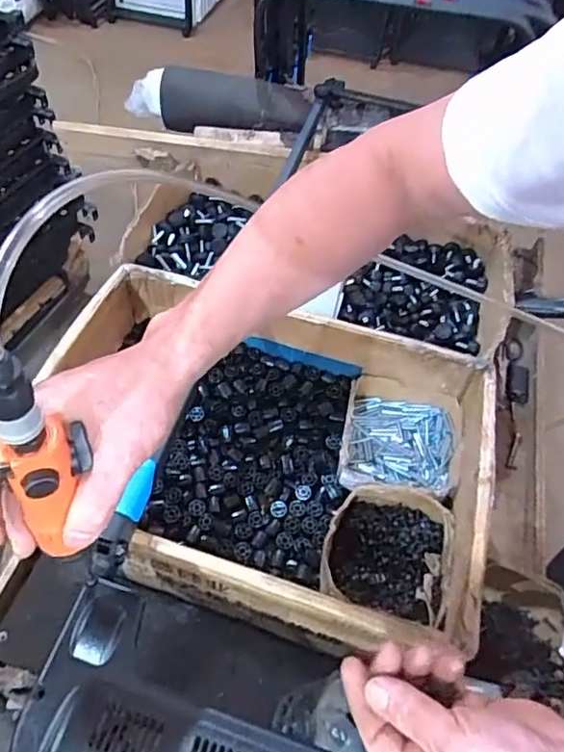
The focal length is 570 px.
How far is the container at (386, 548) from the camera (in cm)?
68.2
